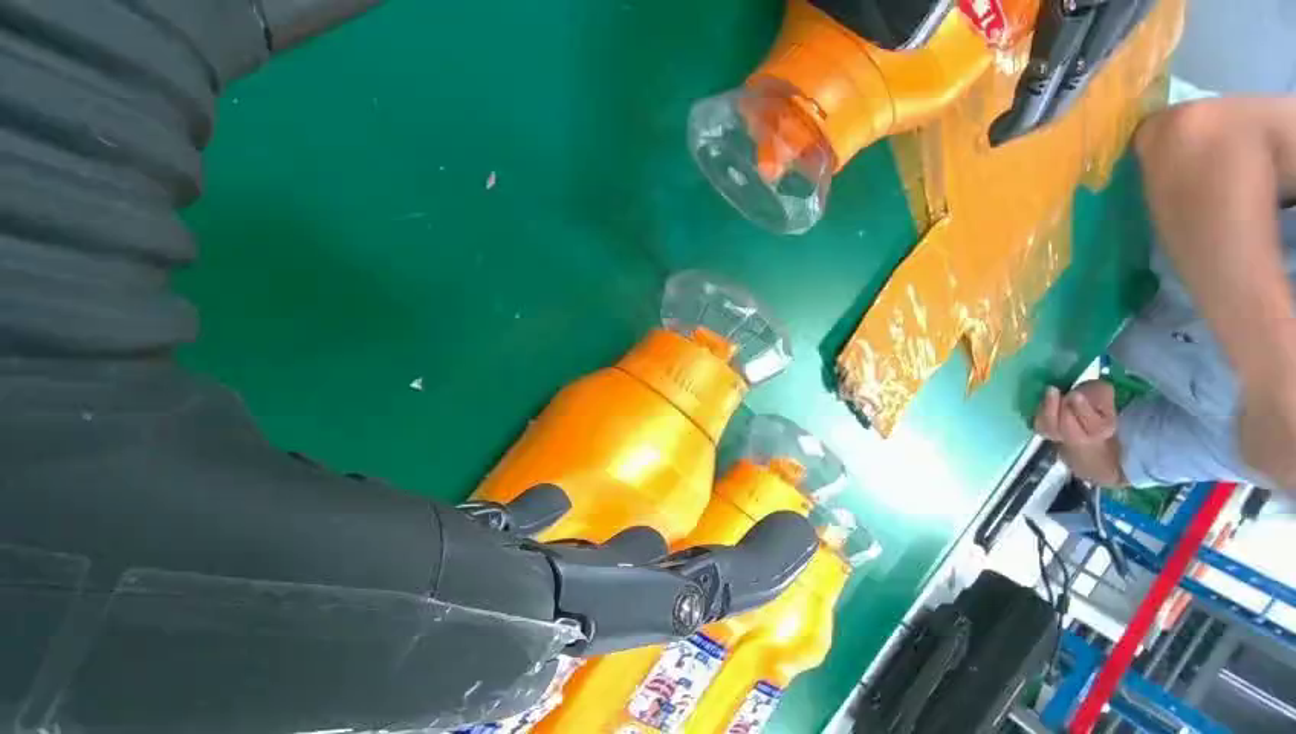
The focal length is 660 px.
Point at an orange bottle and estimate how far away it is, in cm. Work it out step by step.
Location: (618, 442)
Edges: (587, 376), (713, 479)
Apparent size = √((713 − 587)² + (479 − 376)²) = 163 px
Actual size ≈ 6.8 cm
Distance = focal length × actual size ÷ apparent size = 660 × 6.8 ÷ 163 = 27.5 cm
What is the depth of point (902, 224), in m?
0.431
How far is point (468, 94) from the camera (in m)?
0.222
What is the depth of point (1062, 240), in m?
0.621
